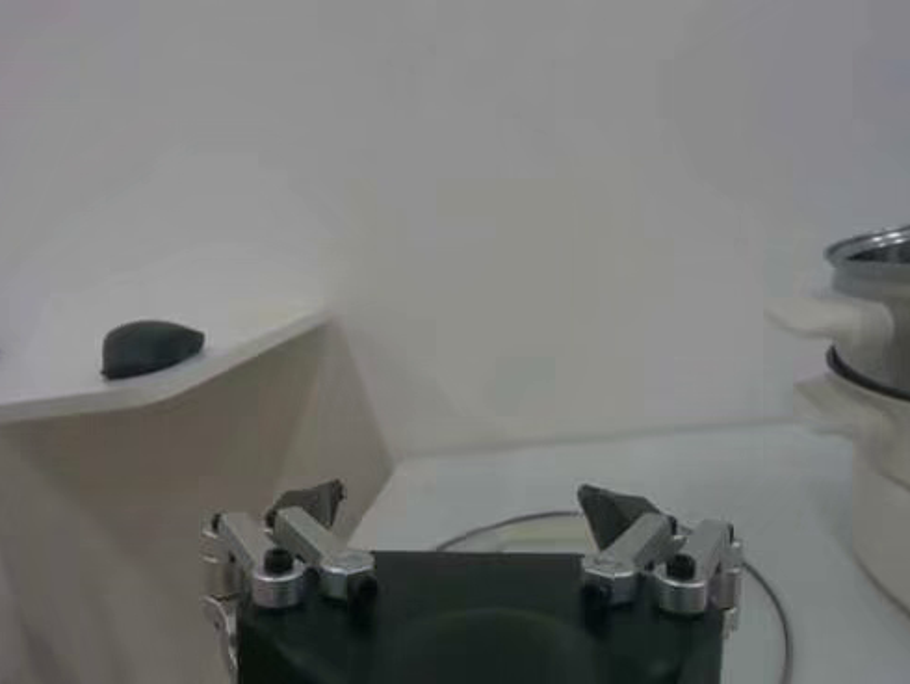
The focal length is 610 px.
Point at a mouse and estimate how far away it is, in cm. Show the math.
Pixel: (145, 344)
Opposite edges: (103, 354), (204, 337)
Size in the image = √((204 − 103)² + (354 − 337)²) = 102 px
Physical size ≈ 9.0 cm
Distance = focal length × physical size ÷ size in the image = 610 × 9.0 ÷ 102 = 53.8 cm
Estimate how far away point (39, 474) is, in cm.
97.0
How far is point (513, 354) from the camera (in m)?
0.742
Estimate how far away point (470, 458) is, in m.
0.749
